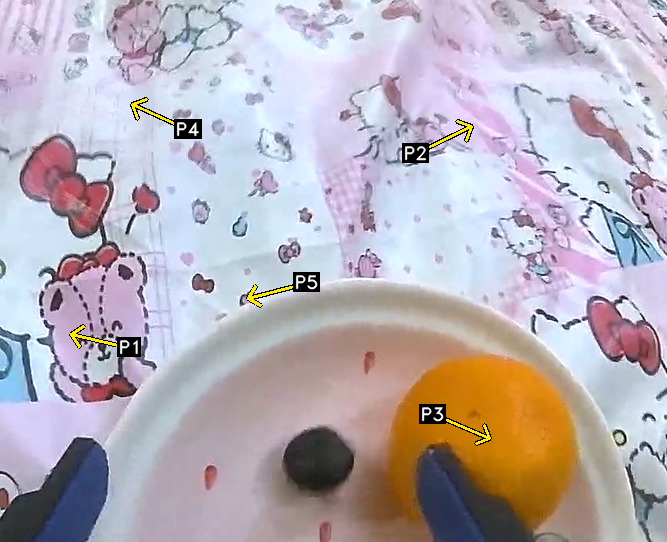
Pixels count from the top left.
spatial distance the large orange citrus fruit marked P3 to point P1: 14.4 cm.
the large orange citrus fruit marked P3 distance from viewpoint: 12.8 cm.
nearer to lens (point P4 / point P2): Point P4.
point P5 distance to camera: 17.7 cm.
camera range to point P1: 15.4 cm.
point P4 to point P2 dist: 18.2 cm.
